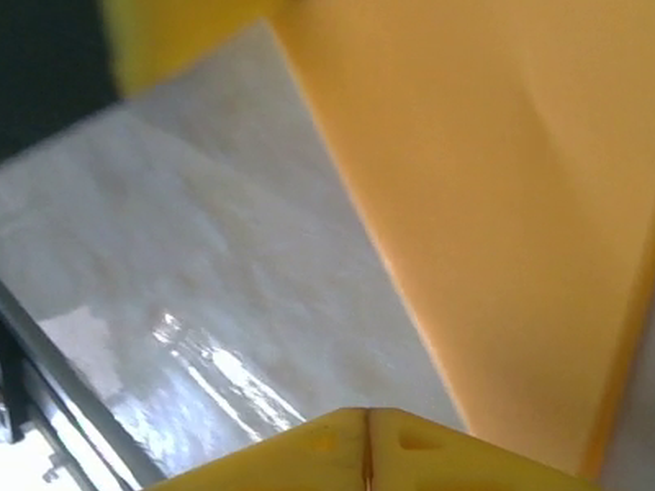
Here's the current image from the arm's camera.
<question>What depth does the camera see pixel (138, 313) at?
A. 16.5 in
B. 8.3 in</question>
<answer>B</answer>
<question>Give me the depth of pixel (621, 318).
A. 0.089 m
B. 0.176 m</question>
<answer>A</answer>
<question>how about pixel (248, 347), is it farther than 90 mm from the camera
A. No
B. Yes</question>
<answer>B</answer>
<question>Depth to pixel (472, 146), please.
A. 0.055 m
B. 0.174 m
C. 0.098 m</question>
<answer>C</answer>
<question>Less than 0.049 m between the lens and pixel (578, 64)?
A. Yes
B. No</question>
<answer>B</answer>
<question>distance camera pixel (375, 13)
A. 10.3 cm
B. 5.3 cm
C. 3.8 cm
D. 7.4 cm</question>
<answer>A</answer>
